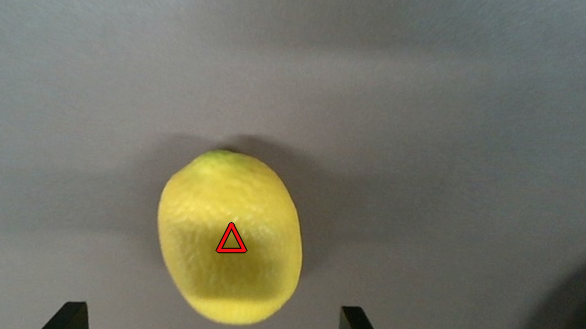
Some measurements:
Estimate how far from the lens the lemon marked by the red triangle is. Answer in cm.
Maybe 16 centimetres.
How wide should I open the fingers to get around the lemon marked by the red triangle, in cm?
Best guess: 6 centimetres.
